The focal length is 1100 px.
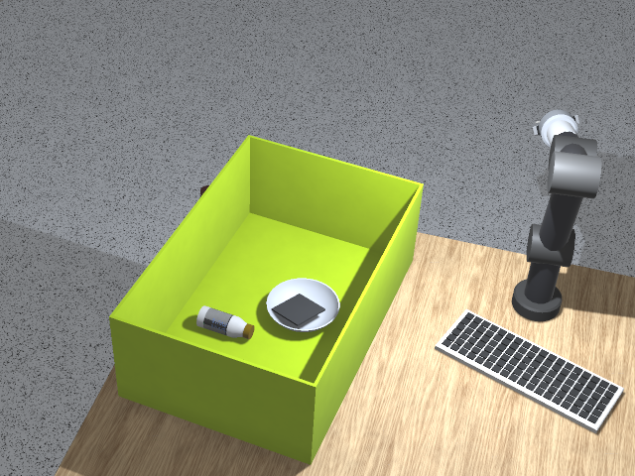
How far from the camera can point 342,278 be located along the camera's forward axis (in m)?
2.374

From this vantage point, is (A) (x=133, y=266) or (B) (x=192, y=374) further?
(A) (x=133, y=266)

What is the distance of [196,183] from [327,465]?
2.042m

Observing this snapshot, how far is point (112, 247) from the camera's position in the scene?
3.641m

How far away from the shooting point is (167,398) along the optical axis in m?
2.051

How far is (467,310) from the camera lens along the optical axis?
2301 millimetres

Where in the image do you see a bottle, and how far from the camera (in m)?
(224,323), 2.205 m

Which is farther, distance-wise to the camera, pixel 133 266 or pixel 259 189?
pixel 133 266

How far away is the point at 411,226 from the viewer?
2.287 meters

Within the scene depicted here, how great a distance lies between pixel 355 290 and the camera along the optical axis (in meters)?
2.348

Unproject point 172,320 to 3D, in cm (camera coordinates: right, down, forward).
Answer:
(-29.8, 17.0, 224.8)

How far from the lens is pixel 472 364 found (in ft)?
7.191

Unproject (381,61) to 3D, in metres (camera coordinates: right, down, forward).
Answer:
(0.266, -0.731, 4.548)

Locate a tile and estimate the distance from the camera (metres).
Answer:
[298,309], 2.257 metres

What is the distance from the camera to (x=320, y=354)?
2207 mm

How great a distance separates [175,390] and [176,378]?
0.036 meters

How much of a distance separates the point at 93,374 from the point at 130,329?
1.333 metres

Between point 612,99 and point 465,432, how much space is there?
2674 millimetres

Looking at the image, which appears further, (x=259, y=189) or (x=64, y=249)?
(x=64, y=249)
